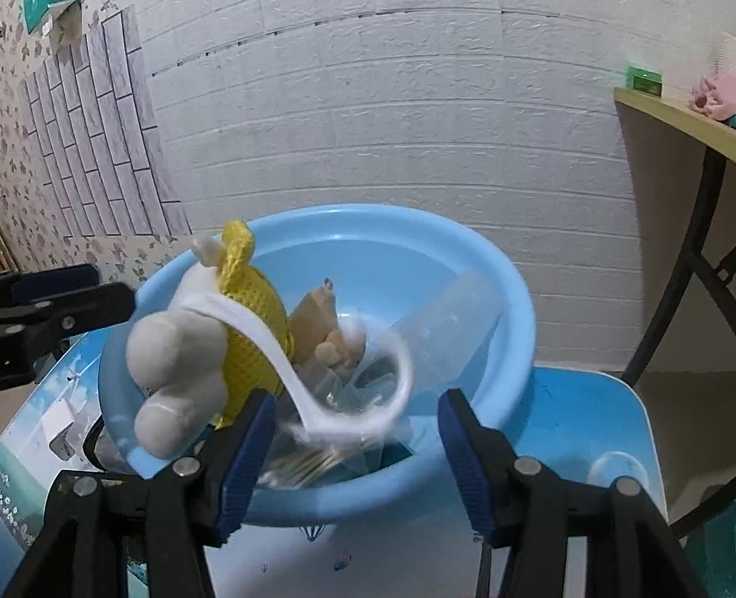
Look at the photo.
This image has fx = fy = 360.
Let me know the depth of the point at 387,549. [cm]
16.4 cm
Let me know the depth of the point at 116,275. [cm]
97.7 cm
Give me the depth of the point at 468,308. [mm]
178 mm
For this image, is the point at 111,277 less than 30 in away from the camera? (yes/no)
No
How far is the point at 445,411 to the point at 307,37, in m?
0.616 m
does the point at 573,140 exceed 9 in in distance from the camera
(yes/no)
Yes
